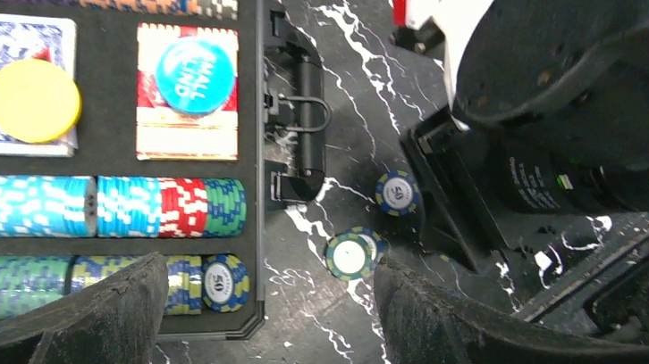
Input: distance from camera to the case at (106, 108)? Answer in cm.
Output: 25.5 centimeters
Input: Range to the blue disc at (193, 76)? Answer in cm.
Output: 24.2 centimeters
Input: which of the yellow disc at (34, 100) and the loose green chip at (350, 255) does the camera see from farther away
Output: the loose green chip
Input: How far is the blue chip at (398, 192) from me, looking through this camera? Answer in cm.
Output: 33.7 centimeters
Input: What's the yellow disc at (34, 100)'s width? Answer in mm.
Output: 50 millimeters
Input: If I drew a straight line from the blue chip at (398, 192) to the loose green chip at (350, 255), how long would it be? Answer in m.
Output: 0.071 meters
